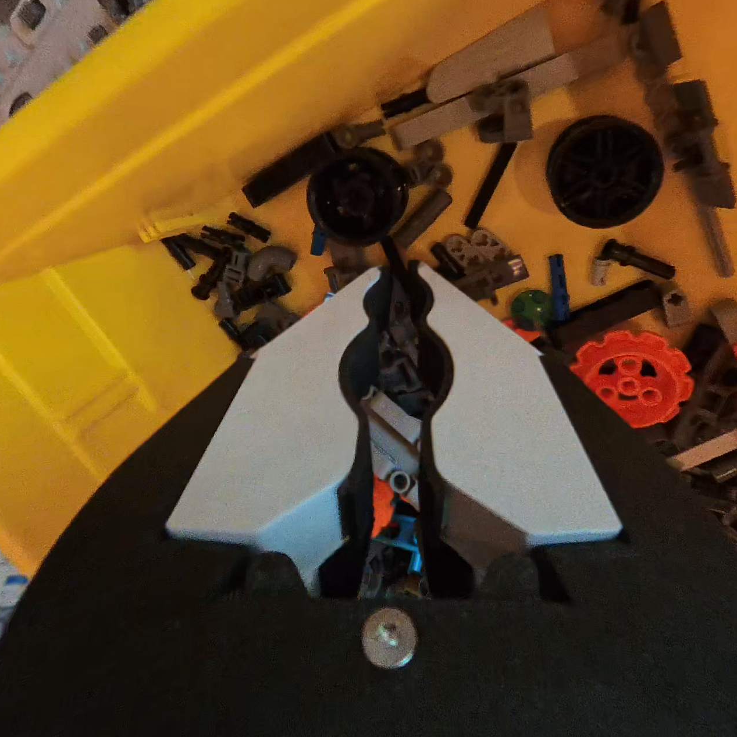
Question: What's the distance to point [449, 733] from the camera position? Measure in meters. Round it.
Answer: 0.05

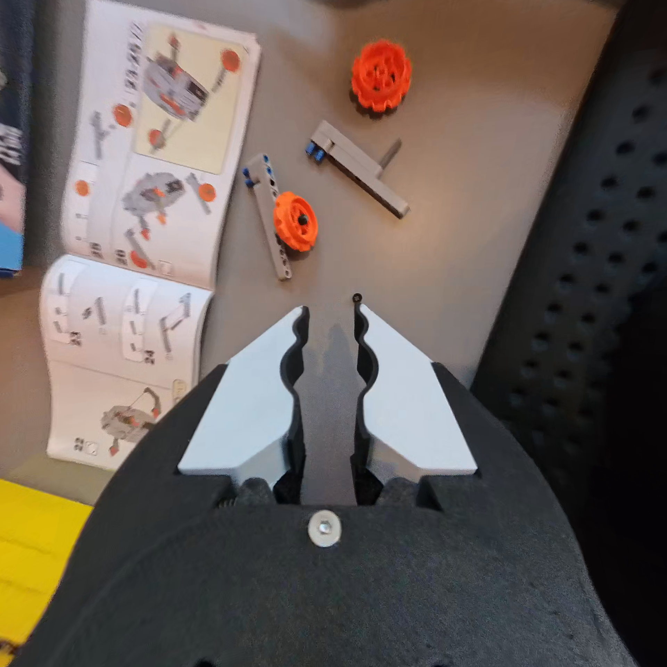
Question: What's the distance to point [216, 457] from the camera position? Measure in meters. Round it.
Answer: 0.07

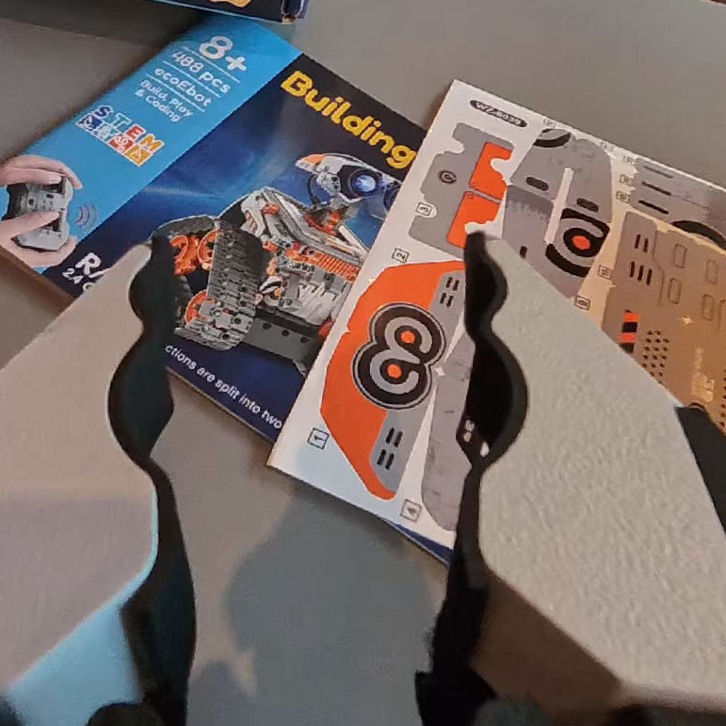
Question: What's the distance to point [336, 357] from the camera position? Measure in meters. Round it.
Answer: 0.20

